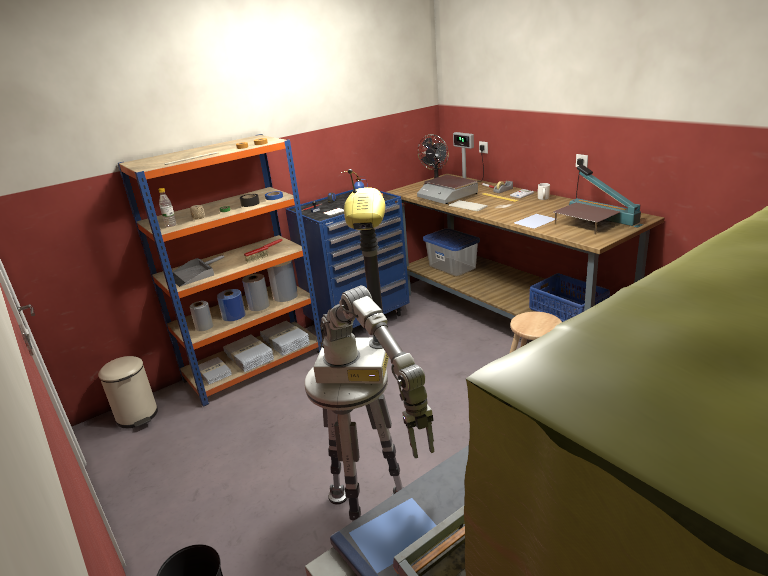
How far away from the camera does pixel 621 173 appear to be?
3.379 metres

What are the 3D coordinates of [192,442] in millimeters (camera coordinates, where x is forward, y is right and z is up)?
(3190, -1106, -892)

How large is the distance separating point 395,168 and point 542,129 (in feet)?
3.859

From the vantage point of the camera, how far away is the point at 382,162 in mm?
4275

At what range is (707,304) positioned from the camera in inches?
34.21

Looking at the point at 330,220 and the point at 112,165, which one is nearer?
the point at 112,165

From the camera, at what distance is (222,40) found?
3.298m

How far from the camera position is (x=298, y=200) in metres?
3.468

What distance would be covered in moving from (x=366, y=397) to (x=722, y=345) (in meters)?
1.504

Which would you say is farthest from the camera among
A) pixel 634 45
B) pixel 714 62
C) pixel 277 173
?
pixel 277 173

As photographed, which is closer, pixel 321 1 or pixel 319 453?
pixel 319 453

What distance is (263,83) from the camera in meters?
3.526

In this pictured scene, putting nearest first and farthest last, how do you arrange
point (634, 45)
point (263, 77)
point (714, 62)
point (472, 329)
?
point (714, 62)
point (634, 45)
point (263, 77)
point (472, 329)

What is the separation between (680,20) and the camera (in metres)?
2.841

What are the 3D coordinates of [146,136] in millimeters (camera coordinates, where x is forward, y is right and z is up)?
(3200, -1376, 878)

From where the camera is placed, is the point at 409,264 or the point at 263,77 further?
the point at 409,264

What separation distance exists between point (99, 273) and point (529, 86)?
2.974 m

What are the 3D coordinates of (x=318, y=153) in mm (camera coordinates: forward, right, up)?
(3914, -464, 953)

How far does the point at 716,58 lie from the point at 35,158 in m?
3.533

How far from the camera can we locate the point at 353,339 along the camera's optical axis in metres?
2.142

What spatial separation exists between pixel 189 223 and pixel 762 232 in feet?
9.160

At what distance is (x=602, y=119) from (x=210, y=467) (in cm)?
304.6

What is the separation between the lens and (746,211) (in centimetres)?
288.9
